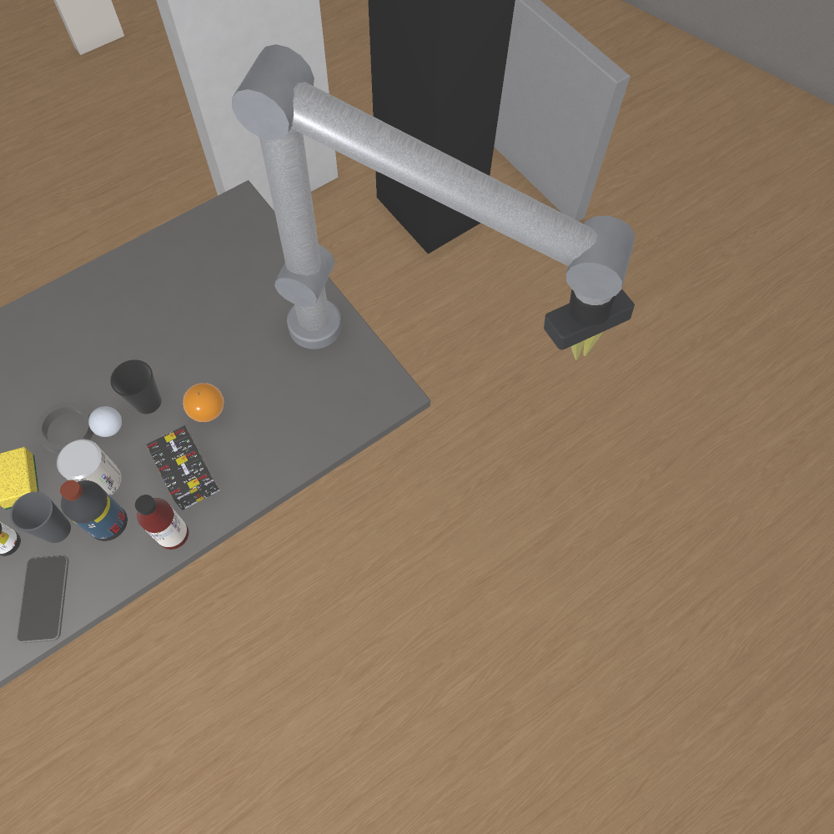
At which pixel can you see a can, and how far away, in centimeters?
[88,464], 127.8 centimeters

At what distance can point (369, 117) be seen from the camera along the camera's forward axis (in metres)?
1.011

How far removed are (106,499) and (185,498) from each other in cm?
13.1

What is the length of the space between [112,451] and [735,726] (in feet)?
5.642

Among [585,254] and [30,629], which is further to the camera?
[30,629]

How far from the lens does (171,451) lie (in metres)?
1.343

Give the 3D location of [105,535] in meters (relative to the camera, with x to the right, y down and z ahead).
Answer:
(-0.536, 0.203, 1.309)

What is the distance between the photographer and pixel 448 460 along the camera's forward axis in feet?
7.685

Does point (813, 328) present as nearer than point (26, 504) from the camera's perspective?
No

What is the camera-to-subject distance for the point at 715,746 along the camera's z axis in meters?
2.005

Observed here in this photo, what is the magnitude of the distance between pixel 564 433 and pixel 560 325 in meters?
1.240

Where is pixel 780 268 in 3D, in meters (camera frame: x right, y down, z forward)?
(1.280, -0.525, 2.680)

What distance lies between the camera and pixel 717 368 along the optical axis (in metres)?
2.501

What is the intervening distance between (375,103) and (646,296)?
3.628 feet

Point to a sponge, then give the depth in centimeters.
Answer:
(17, 475), 134.1 centimeters

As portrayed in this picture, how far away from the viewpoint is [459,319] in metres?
2.564

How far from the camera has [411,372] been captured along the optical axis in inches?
97.39

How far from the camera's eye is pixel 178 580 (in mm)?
2169

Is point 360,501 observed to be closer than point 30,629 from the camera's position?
No
